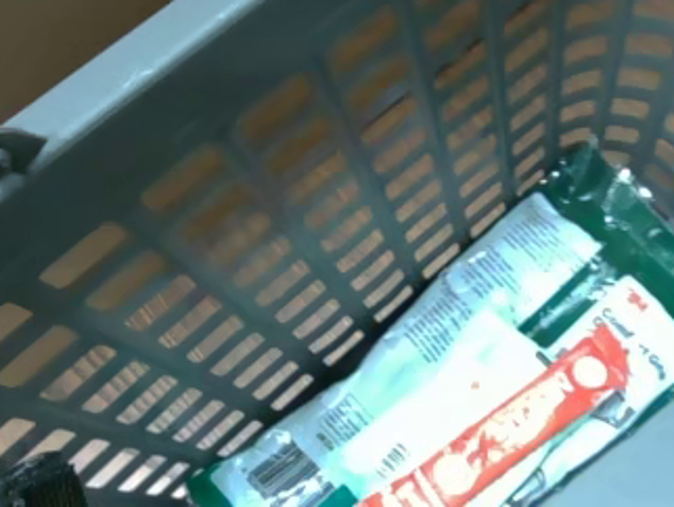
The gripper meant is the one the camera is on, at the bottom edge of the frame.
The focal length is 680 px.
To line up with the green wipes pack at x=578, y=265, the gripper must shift right.
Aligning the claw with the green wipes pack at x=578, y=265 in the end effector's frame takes 78 mm to the right and 101 mm down.
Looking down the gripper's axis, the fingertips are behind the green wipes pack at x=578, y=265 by 263 mm.
